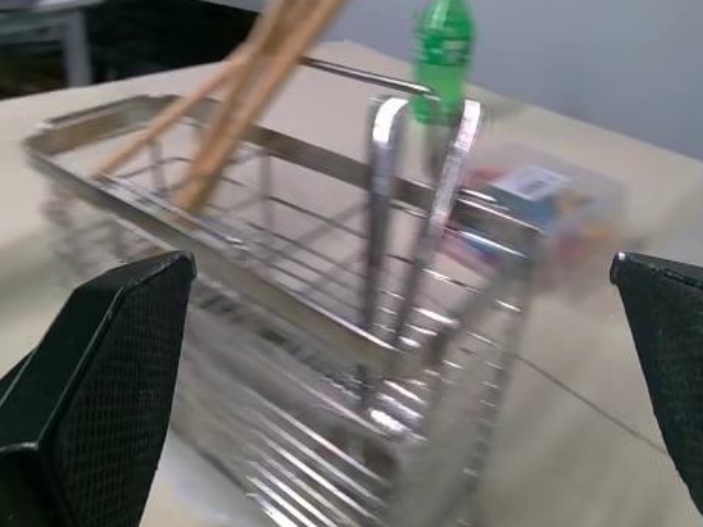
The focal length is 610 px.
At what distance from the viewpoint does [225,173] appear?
27.0cm

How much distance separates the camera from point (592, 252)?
45.0cm

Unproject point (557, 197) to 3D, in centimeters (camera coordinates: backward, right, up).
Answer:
(-48.4, 16.1, 5.2)

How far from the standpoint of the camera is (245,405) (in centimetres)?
22.0

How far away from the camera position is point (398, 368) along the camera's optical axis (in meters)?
0.16

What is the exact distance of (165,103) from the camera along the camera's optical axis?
0.28 meters

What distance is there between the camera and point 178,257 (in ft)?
0.32

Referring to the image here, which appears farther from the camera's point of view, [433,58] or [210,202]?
[433,58]

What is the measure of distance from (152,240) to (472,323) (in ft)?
0.37

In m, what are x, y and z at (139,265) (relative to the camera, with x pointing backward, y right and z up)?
(-0.091, -0.032, 0.000)

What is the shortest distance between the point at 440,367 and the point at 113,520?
0.12 metres

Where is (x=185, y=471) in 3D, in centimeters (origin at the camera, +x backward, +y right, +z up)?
(-27.1, -7.5, -9.4)

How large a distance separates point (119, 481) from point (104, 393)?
0.040 ft

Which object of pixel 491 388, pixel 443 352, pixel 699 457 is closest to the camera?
pixel 699 457

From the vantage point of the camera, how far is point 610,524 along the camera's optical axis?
27.5 centimetres

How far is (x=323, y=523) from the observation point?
224mm

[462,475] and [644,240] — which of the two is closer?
[462,475]

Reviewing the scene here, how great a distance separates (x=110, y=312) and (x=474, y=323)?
0.435ft

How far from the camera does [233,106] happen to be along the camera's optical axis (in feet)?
0.80

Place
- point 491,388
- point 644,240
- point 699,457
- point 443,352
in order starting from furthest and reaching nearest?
point 644,240, point 491,388, point 443,352, point 699,457

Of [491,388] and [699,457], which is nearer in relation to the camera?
[699,457]
